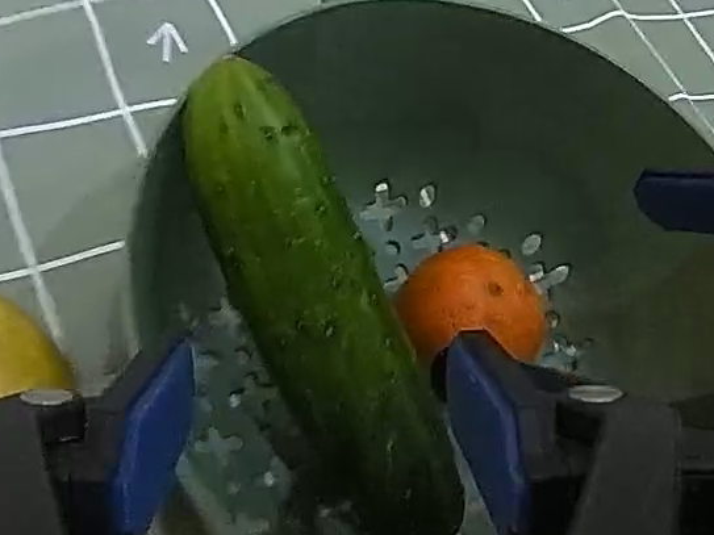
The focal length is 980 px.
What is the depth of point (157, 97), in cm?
33.9
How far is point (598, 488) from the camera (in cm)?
8.3
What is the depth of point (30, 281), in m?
0.286
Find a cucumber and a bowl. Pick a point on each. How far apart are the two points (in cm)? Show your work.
Cucumber: at (316, 309), depth ≈ 23.9 cm
Bowl: at (592, 83), depth ≈ 30.6 cm
Difference across the image ≈ 10.6 cm
Depth difference = 30.6 − 23.9 = 6.7 cm
Distance = √(difference across the image² + depth difference²) = √(10.6² + 6.7²) = 12.5 cm
